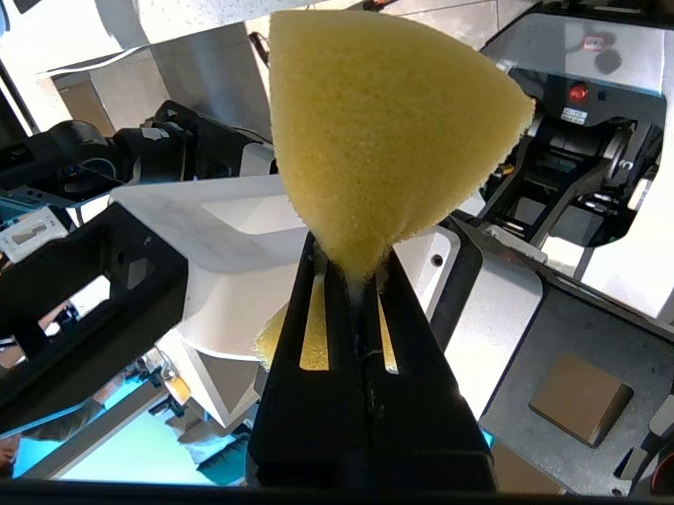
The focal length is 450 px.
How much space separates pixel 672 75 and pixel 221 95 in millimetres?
1782

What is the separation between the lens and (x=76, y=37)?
27.25 inches

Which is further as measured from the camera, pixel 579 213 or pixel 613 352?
pixel 579 213

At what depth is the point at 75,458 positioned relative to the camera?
3065mm

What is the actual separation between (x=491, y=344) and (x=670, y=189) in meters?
0.639

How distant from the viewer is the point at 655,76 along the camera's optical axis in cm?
74.4

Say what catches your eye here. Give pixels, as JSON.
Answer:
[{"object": "yellow sponge", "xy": [385, 132]}]

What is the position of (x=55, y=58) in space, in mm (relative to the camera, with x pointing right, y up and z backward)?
(-535, 369, -818)

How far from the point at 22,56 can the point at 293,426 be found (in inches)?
48.08

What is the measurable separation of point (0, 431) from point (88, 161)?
1.286ft

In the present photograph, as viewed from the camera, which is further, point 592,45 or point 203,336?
point 592,45

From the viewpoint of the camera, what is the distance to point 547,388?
0.364m

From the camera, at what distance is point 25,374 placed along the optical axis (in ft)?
0.684

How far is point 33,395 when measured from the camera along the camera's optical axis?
210 mm

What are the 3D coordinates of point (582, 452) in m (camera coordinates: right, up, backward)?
(0.185, -0.151, -0.354)

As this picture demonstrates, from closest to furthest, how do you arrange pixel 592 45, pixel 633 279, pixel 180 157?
pixel 180 157, pixel 592 45, pixel 633 279

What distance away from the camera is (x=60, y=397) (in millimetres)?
218

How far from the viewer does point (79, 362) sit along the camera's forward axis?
0.222 metres
